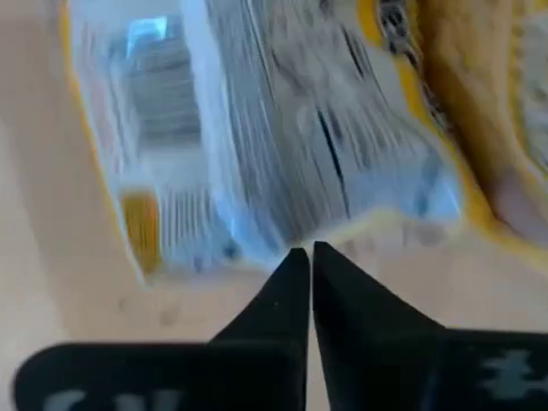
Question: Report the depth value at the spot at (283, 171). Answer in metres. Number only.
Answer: 0.109

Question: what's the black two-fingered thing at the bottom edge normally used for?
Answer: Grasping and picking up objects

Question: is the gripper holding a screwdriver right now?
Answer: No, there's no screwdriver in the gripper.

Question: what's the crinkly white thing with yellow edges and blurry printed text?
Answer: It's a plastic packet, seen from the side with the printed label and barcode.

